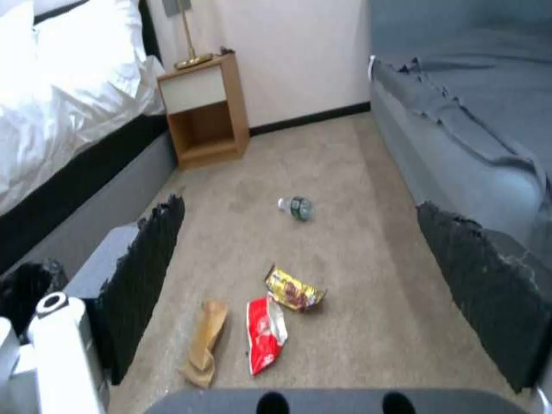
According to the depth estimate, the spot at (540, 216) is 384 mm from the camera.
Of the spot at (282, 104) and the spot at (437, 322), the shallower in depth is the spot at (437, 322).
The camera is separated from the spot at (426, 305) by 703 mm.
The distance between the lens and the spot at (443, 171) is 617 mm.
